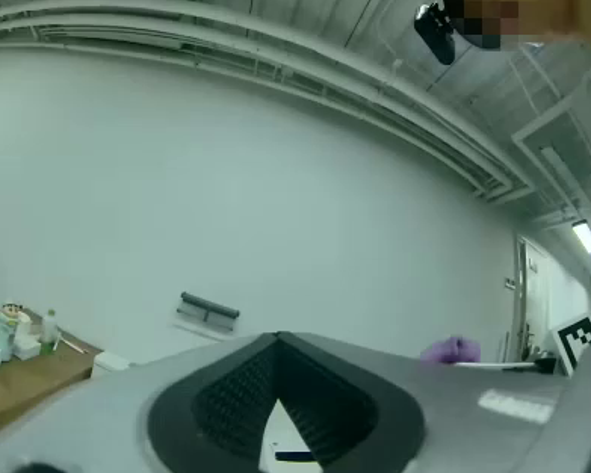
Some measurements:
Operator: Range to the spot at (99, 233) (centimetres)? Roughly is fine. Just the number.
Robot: 99
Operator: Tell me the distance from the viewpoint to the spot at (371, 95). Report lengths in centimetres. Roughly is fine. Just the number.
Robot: 135
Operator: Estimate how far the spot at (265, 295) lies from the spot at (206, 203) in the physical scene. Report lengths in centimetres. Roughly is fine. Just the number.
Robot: 61
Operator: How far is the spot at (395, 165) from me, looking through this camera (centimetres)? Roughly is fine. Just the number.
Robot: 170
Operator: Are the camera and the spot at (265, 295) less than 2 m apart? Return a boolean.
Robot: True
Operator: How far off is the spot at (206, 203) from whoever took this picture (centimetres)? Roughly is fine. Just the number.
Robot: 121
